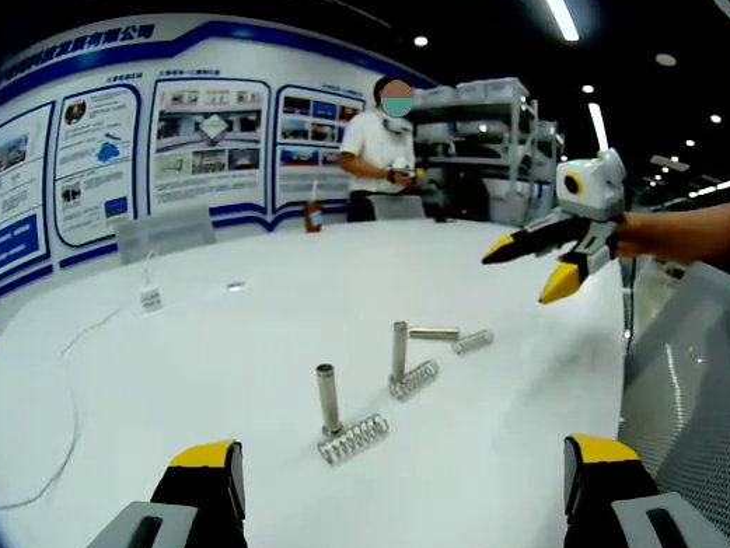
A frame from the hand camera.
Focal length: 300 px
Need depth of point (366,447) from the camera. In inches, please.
around 7.2 inches
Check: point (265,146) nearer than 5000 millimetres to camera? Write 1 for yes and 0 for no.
1
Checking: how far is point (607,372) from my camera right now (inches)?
around 9.4 inches
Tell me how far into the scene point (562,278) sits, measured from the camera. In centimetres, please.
around 20.9 centimetres
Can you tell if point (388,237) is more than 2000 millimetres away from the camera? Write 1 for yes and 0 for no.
0
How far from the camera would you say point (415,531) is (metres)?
around 0.116 metres
